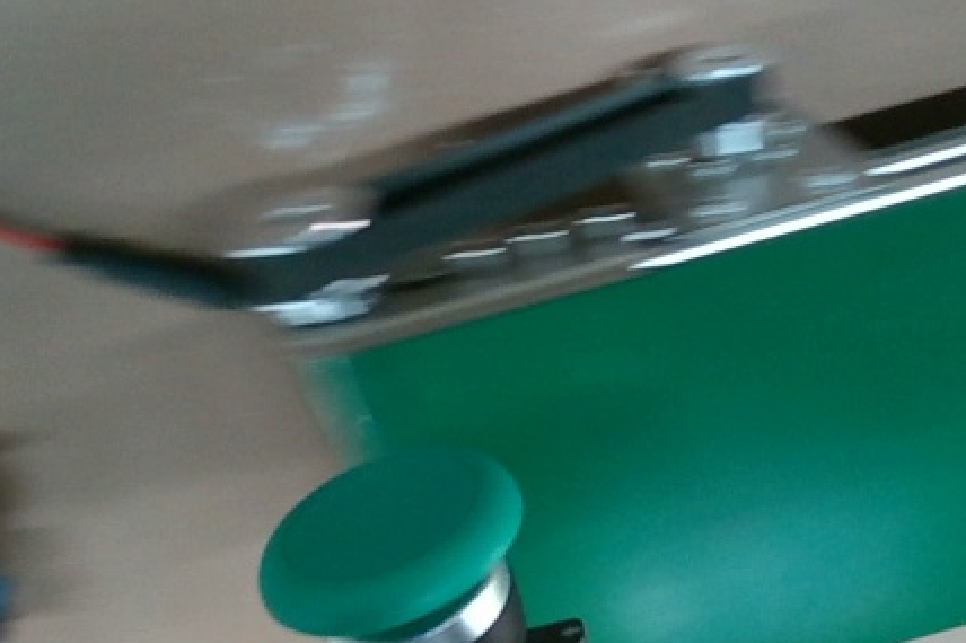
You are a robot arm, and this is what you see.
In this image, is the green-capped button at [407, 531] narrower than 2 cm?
No
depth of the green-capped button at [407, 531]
12.0 cm
